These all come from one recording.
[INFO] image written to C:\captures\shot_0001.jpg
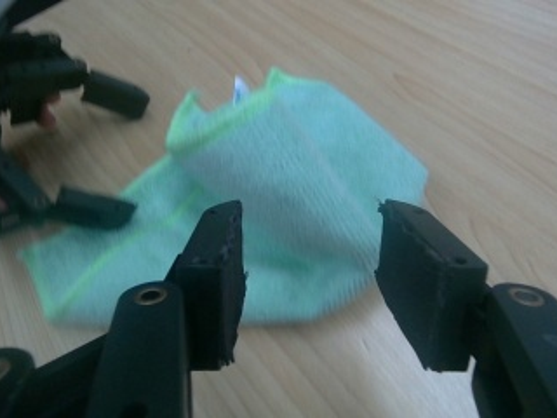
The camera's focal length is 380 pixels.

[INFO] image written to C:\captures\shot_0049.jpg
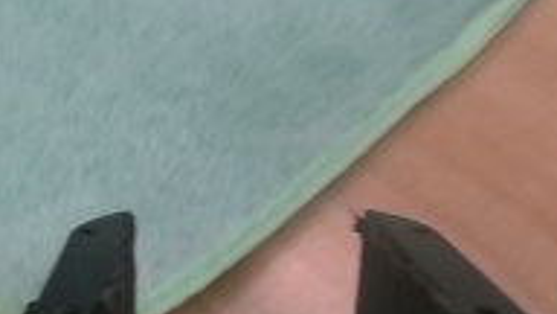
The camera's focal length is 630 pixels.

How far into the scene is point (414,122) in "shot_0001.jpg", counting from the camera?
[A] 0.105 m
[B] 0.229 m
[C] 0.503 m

B

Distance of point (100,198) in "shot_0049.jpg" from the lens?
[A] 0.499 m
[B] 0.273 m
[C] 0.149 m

C

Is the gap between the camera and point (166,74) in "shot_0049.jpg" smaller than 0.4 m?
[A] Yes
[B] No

A

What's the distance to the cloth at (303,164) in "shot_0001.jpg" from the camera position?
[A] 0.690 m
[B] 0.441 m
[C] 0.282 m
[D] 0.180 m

D

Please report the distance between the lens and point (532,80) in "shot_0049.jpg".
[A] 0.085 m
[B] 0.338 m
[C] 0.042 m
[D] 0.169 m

D

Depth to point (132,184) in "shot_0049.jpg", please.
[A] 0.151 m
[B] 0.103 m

A

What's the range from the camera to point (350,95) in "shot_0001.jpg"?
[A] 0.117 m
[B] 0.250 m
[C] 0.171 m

B

